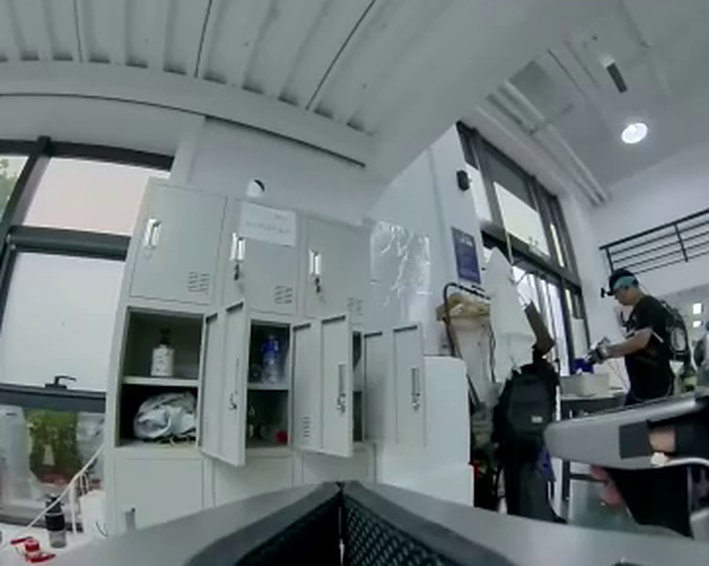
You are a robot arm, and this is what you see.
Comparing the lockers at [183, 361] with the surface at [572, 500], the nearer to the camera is the lockers at [183, 361].
